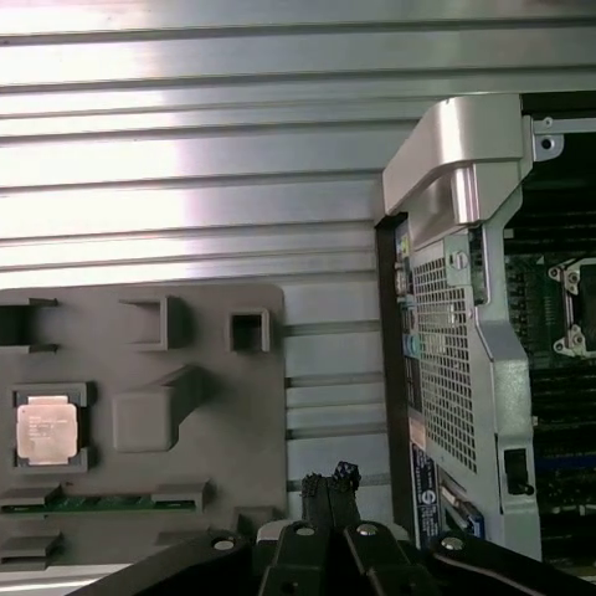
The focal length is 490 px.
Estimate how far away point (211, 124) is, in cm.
38.4
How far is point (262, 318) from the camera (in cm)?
33.9
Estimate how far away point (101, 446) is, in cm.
36.9
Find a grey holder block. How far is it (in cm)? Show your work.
Location: (150, 412)
Endpoints: (148, 387), (173, 445)
Apparent size = sqrt((173 - 148)**2 + (445 - 387)**2) = 63 px
Real size ~ 3.0 cm
Distance = focal length * real size / apparent size = 490 * 3.0 / 63 = 23.3 cm
